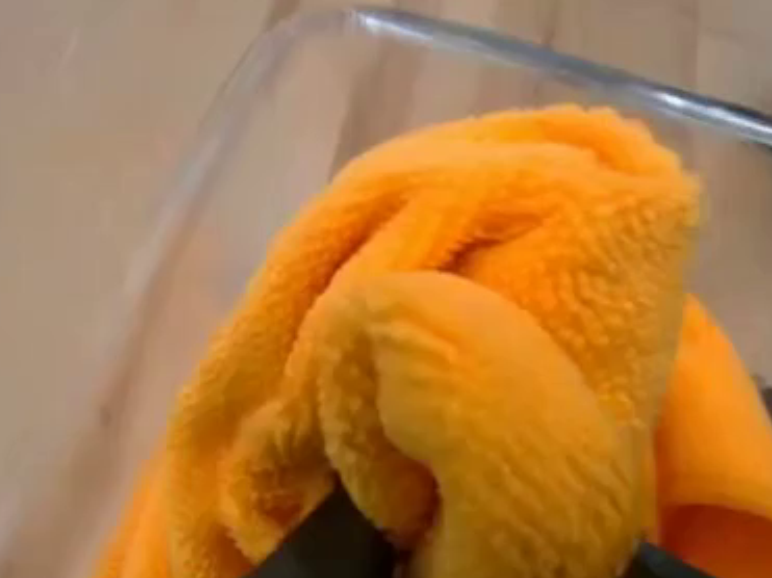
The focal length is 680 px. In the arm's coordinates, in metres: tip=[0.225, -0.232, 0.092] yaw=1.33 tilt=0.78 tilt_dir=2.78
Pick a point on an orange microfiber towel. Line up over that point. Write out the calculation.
Orange microfiber towel: pixel (446, 366)
Spot straight below the gripper: (434, 492)
Error right in the picture ≈ -0.008 m
Error up in the picture ≈ 0.000 m
Picture right, in the arm's axes = (cos(yaw), sin(yaw)) = (cos(1.33), sin(1.33)) = (0.238, 0.971)
Picture up, in the arm's axes = (-sin(yaw), cos(yaw)) = (-0.971, 0.238)
Move = error right · picture right + error up · picture up = -0.008 · (0.238, 0.971) + 0.000 · (-0.971, 0.238) = (-0.002, -0.008) m
Target = tip + move = (0.225, -0.232) + (-0.002, -0.008) = (0.223, -0.240) m
Length of the move = √((-0.002)² + (-0.008)²) = 0.008 m
Lined up already (within 0.02 m)? 0.008 < 0.02, so yes
